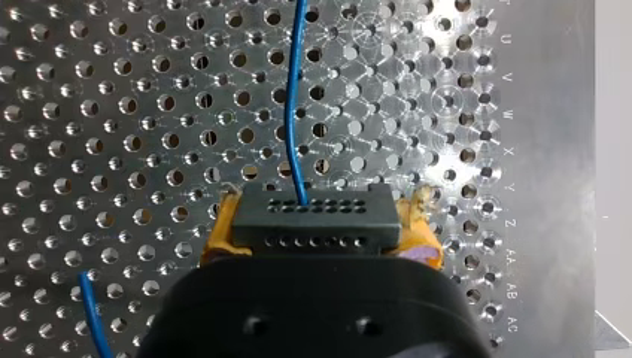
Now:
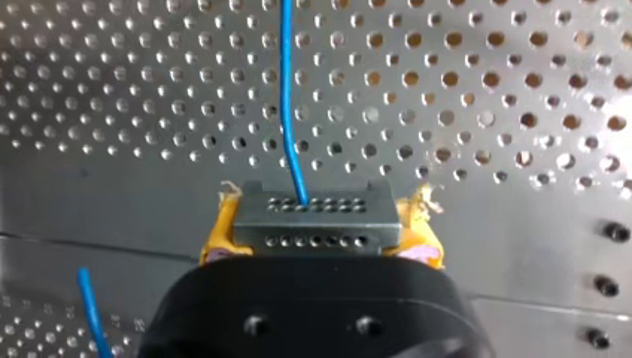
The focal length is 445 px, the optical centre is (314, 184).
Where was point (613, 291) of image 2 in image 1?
out of view
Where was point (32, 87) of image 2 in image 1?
out of view
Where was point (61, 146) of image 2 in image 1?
out of view
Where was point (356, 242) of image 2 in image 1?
moved
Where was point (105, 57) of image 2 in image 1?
out of view
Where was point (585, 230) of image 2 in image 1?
out of view
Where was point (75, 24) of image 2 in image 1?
out of view
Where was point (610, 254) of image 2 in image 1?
out of view
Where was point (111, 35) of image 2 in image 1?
out of view
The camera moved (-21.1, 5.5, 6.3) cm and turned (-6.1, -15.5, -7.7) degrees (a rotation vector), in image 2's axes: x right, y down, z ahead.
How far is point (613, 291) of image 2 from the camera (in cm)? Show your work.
In image 1: out of view, so can't triangulate
Estimated depth ≈ 23.3 cm
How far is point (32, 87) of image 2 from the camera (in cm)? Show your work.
In image 1: out of view, so can't triangulate
Estimated depth ≈ 30.5 cm
